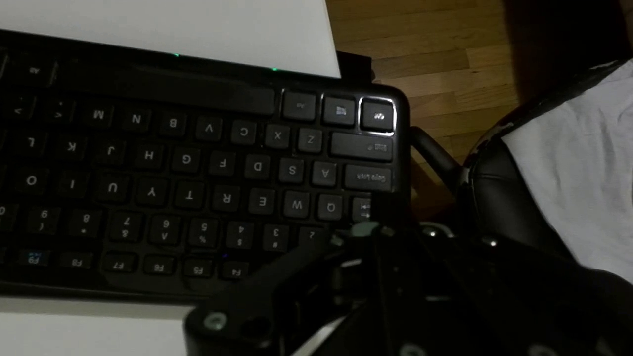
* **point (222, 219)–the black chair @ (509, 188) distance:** 49.3 cm
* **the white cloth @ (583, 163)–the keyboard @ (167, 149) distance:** 60.8 cm
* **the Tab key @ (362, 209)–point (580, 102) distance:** 54.9 cm
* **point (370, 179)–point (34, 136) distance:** 17.8 cm
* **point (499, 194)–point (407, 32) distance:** 68.1 cm
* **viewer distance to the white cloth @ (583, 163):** 55.9 cm
